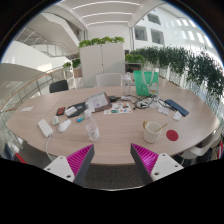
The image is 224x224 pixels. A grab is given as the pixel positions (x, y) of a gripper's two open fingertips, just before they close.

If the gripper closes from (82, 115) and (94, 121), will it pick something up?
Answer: Yes

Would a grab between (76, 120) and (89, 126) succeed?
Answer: No

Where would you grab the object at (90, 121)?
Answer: [[82, 121], [95, 115]]

